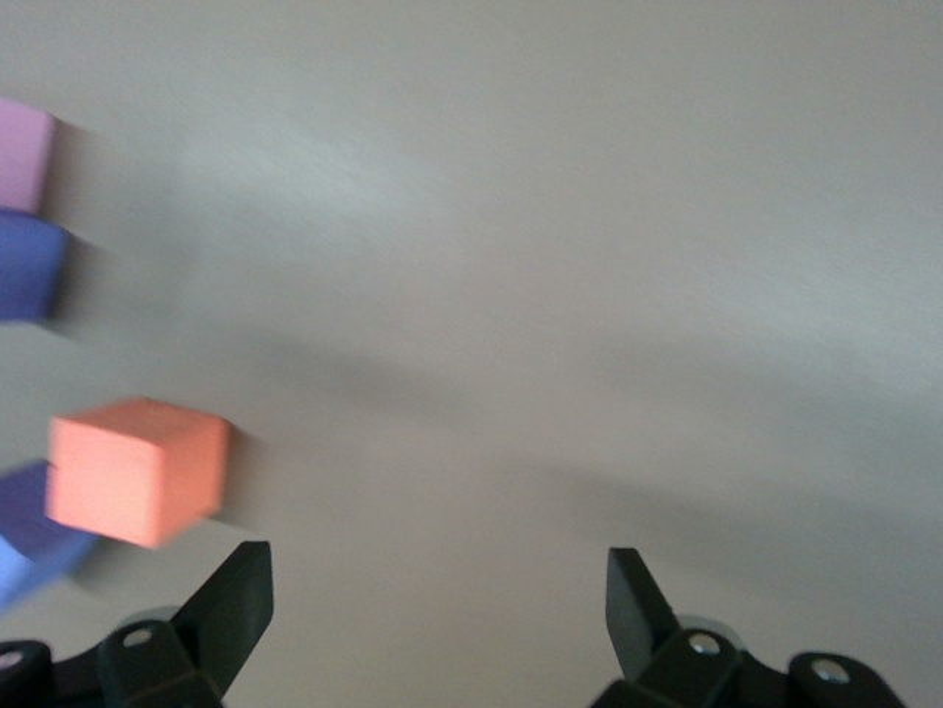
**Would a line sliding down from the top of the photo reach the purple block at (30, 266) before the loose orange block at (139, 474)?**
yes

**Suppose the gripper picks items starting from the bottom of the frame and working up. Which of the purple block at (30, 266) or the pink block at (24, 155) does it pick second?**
the pink block

